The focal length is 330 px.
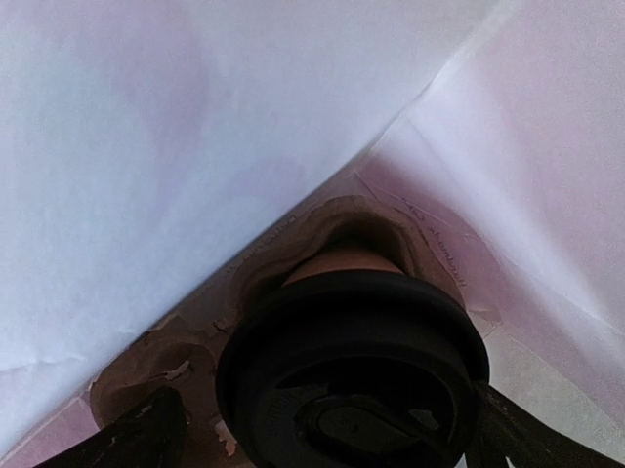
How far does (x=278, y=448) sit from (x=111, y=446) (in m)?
0.047

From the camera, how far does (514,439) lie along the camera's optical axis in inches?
2.44

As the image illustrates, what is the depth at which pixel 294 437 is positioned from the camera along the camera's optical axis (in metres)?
0.081

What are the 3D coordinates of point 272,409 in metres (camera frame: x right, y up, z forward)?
(-0.012, -0.047, 0.078)

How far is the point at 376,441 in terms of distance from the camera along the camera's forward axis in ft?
0.264

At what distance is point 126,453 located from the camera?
2.40 inches

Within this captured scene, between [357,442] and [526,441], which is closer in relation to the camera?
[526,441]

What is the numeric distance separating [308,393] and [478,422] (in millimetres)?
54

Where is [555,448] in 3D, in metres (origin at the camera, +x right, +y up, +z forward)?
(0.053, -0.048, 0.049)

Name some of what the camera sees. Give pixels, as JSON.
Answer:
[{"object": "coffee cup", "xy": [342, 263]}, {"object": "black lid", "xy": [352, 380]}]

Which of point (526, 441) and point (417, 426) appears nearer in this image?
point (526, 441)

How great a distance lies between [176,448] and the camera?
0.284 feet

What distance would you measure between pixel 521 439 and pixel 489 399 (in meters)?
0.019

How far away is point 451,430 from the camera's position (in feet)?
0.263

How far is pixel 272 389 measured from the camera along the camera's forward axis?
7.8 cm

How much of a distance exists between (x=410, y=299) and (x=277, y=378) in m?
0.042

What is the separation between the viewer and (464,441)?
0.080m
